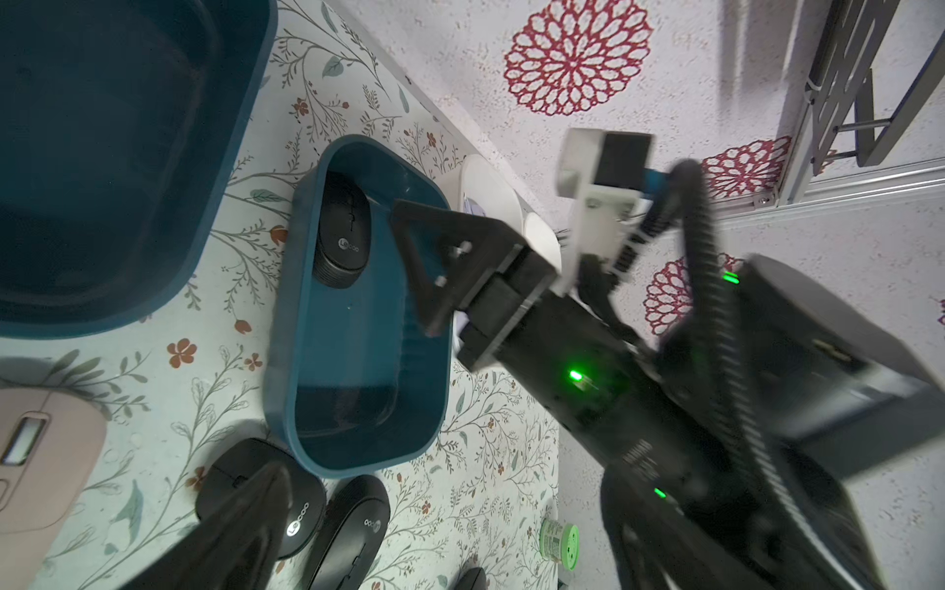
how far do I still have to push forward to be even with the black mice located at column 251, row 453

about 9.6 cm

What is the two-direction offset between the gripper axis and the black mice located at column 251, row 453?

left: 13.8 cm and down: 11.0 cm

